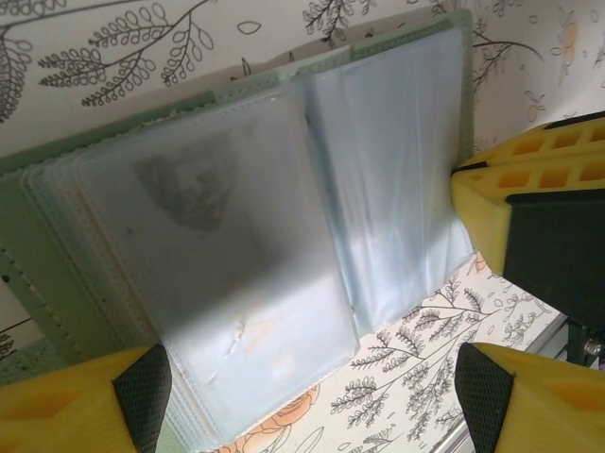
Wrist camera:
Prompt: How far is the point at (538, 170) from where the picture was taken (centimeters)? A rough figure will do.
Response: It's roughly 12 centimeters from the lens.

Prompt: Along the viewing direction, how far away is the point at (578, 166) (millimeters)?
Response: I'd estimate 111 millimeters.

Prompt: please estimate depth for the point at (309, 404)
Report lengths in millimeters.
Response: Somewhere near 146 millimeters.

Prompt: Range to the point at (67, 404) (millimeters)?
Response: That's 71 millimeters.

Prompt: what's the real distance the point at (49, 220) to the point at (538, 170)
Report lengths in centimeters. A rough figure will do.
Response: Somewhere around 14 centimeters.

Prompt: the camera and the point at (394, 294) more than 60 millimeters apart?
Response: Yes.

